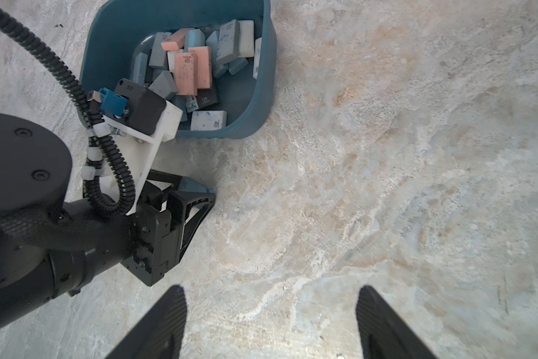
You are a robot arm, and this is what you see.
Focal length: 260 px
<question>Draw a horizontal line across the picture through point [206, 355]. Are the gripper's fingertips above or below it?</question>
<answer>Above</answer>
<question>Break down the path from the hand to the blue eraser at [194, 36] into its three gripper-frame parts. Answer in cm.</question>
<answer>Left: 9.9 cm, up: 6.8 cm, forward: 27.9 cm</answer>
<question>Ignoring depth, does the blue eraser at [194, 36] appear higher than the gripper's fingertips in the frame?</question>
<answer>Yes</answer>
